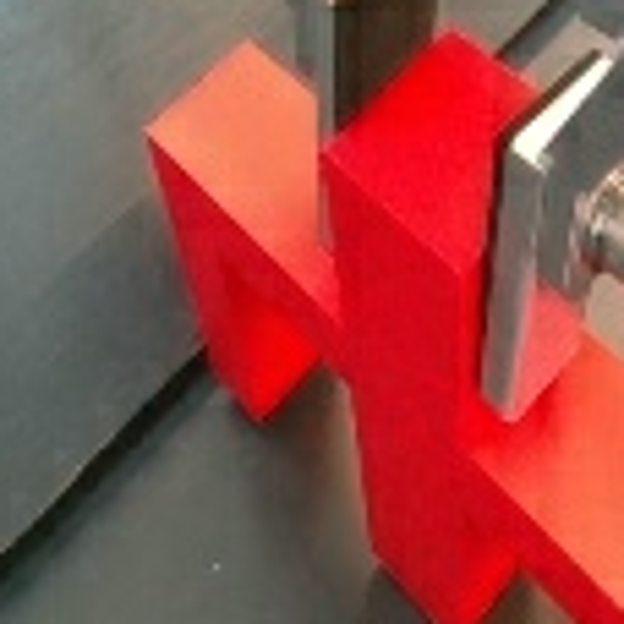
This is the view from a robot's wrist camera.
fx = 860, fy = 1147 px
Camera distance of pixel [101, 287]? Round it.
It's 24 cm away.
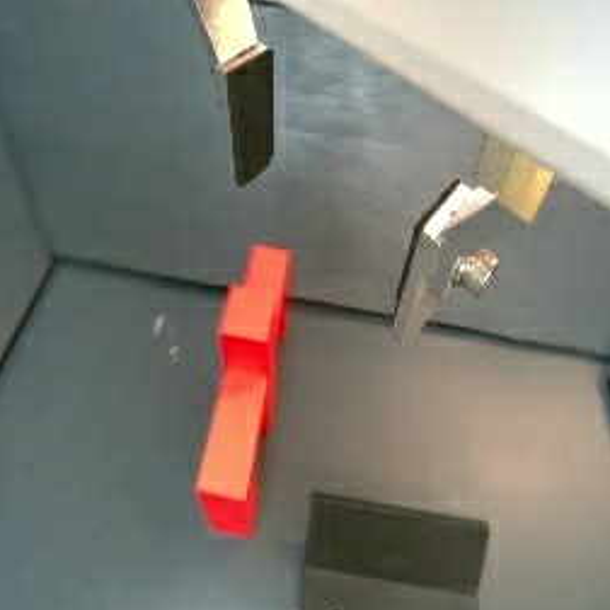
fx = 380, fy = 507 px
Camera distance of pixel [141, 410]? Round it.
It's 31 cm away.
